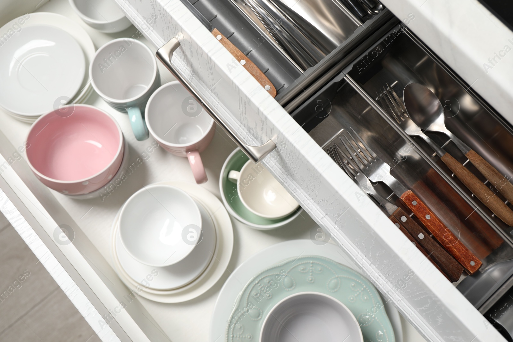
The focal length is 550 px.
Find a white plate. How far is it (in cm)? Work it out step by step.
Location: (212, 267)
Edge pixels: (155, 301), (224, 207)
Apparent size = √((224 - 155)² + (301 - 207)²) = 117 px
Actual size ≈ 14.4 cm
Depth = focal length · actual size / apparent size = 550 · 14.4 / 117 = 67.7 cm
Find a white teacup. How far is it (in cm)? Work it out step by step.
Location: (126, 79)
Edge pixels: (115, 39), (142, 139)
Apparent size = √((142 - 115)² + (139 - 39)²) = 104 px
Actual size ≈ 13.7 cm
Depth = focal length · actual size / apparent size = 550 · 13.7 / 104 = 72.5 cm
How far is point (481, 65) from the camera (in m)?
0.463
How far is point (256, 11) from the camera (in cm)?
63.0
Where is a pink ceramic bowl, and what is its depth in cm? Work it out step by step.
Location: (75, 148)
Edge pixels: (27, 154), (123, 142)
Apparent size = √((123 - 27)² + (154 - 142)²) = 97 px
Actual size ≈ 12.6 cm
Depth = focal length · actual size / apparent size = 550 · 12.6 / 97 = 71.4 cm
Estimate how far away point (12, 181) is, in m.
0.644
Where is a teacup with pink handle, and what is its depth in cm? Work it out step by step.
Location: (180, 125)
Edge pixels: (160, 87), (207, 179)
Apparent size = √((207 - 160)² + (179 - 87)²) = 103 px
Actual size ≈ 13.6 cm
Depth = focal length · actual size / apparent size = 550 · 13.6 / 103 = 72.6 cm
